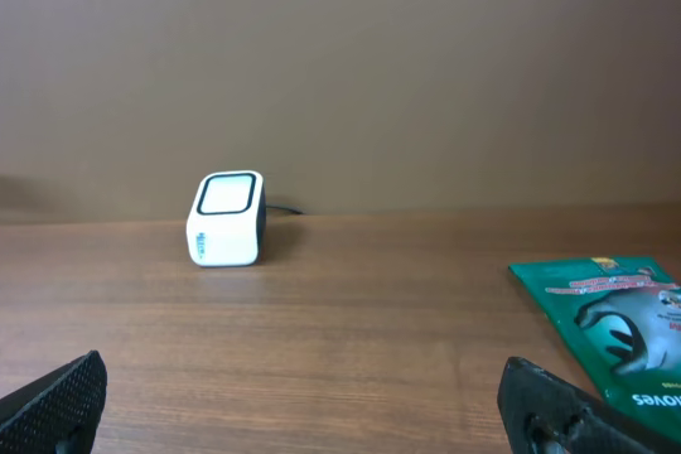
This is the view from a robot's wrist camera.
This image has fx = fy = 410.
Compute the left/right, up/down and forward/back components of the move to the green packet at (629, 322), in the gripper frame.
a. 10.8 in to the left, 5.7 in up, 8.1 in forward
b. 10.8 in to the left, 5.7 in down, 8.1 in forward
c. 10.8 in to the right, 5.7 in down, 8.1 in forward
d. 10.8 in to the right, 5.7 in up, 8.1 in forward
c. 10.8 in to the right, 5.7 in down, 8.1 in forward

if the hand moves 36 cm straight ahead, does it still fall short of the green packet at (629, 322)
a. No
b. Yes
a. No

